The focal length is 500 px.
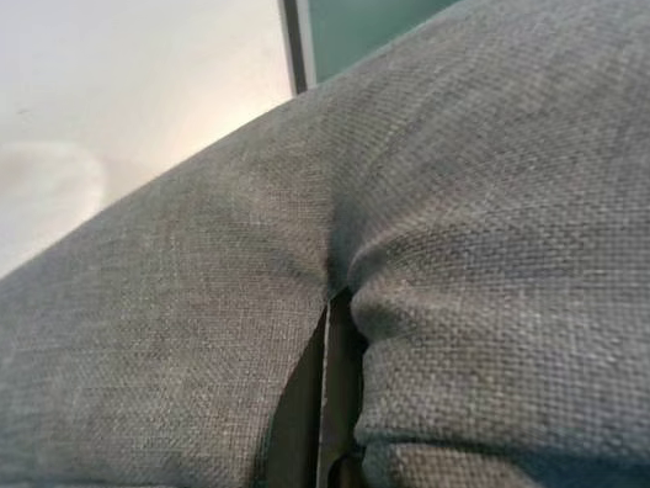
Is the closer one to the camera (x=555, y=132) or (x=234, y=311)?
(x=555, y=132)

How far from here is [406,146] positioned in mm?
91

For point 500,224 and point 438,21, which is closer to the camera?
point 500,224

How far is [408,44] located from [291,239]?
0.050m

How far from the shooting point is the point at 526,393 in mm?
57

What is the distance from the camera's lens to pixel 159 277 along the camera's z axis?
114 millimetres

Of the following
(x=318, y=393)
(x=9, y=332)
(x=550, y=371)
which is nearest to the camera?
(x=550, y=371)

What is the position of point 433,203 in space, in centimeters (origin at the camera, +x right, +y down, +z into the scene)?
(1.7, -0.6, 7.7)

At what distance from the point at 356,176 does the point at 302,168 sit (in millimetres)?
18

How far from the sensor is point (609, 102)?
0.067 metres

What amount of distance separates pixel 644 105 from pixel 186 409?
0.300ft

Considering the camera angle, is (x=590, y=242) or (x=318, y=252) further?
(x=318, y=252)

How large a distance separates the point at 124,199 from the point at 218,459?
0.245 feet

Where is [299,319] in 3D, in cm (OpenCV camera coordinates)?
(-0.5, 1.6, 10.4)

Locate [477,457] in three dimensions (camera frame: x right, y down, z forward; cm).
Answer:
(1.9, 2.7, 6.0)

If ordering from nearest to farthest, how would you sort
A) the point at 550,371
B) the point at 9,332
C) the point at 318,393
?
the point at 550,371
the point at 318,393
the point at 9,332

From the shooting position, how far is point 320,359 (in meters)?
0.087

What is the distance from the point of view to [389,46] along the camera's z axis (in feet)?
0.377

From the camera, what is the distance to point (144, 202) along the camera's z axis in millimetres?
126

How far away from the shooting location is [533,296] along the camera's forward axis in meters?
0.062

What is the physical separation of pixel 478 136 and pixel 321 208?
4.4 centimetres

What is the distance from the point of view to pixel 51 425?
10.5 cm

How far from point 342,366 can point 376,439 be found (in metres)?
0.017
